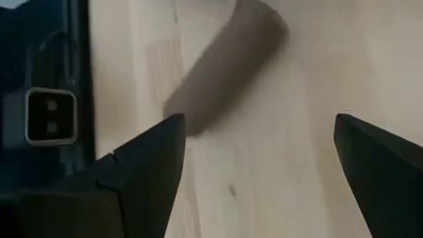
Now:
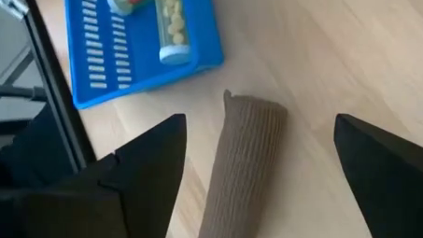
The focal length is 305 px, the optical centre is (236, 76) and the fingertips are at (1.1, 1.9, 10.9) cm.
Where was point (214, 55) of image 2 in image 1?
out of view
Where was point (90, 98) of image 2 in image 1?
out of view
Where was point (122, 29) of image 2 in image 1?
out of view
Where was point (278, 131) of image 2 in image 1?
[273, 44]
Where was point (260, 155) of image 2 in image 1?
[248, 58]
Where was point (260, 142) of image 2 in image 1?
[254, 47]
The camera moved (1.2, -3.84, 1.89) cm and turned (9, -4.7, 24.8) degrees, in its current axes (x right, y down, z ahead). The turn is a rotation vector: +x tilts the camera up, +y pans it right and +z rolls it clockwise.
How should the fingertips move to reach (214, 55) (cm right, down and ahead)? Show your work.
Match in image 1: out of view, so can't triangulate
Estimated depth ~ 21.4 cm
Right of the camera = (x - centre x) * depth / focal length = (214 - 236) * 21.4 / 305 = -1.5 cm
Down from the camera = (y - centre y) * depth / focal length = (55 - 76) * 21.4 / 305 = -1.5 cm
Offset = (right, down, depth) - fingertips = (-1.5, -1.5, 21.4) - (1.1, 1.9, 10.9) = (-2.6, -3.4, 10.5) cm
Between the fingers? no
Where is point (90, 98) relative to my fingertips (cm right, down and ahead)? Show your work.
Match in image 1: out of view, so can't triangulate
Estimated depth ~ 22.8 cm
Right of the camera = (x - centre x) * depth / focal length = (90 - 236) * 22.8 / 305 = -10.9 cm
Down from the camera = (y - centre y) * depth / focal length = (98 - 76) * 22.8 / 305 = 1.6 cm
Offset = (right, down, depth) - fingertips = (-10.9, 1.6, 22.8) - (1.1, 1.9, 10.9) = (-12.0, -0.3, 11.9) cm
Between the fingers? no
